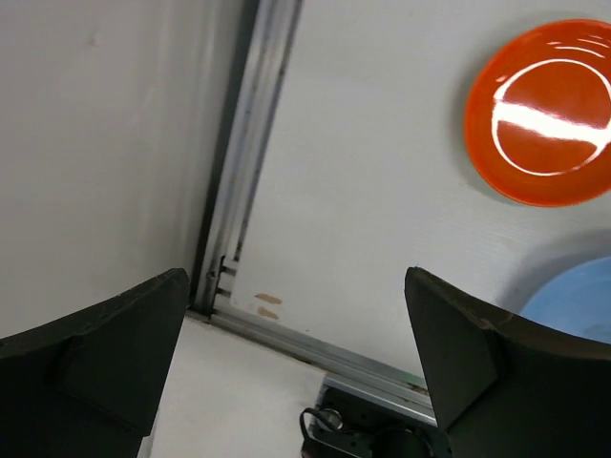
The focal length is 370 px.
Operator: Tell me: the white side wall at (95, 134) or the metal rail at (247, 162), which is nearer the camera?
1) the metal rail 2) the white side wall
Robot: 2) the white side wall
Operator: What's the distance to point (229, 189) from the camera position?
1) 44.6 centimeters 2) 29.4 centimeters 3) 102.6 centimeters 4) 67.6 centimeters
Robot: 1) 44.6 centimeters
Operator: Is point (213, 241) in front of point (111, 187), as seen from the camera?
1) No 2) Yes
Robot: 1) No
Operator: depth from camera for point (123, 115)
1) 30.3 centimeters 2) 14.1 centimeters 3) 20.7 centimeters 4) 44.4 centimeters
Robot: 1) 30.3 centimeters
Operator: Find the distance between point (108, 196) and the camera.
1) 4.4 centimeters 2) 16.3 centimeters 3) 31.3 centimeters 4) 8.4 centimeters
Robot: 3) 31.3 centimeters
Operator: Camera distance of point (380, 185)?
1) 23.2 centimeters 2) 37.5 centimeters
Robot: 2) 37.5 centimeters
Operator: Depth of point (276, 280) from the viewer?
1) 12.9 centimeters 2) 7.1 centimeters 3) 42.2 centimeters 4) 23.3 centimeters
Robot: 3) 42.2 centimeters
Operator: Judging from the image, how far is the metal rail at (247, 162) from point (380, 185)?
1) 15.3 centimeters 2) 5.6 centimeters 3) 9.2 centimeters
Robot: 1) 15.3 centimeters
